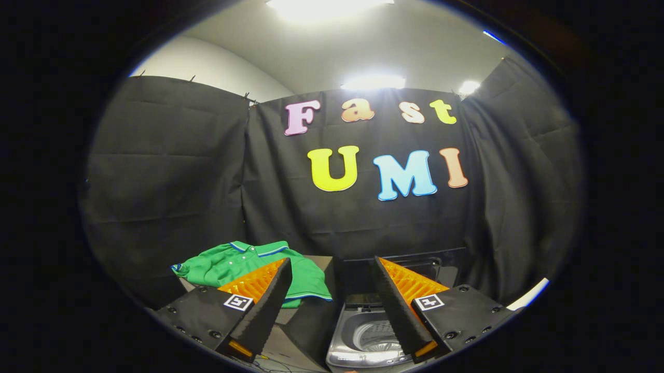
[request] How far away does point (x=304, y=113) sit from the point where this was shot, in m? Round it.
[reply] 1.11 metres.
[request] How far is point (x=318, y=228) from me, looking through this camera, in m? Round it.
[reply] Its depth is about 1.01 metres.
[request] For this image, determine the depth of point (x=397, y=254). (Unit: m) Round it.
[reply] Roughly 0.91 metres.
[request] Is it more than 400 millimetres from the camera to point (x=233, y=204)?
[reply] Yes
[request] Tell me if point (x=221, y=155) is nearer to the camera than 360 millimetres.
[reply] No
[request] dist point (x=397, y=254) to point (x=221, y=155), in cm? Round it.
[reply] Approximately 129 centimetres.
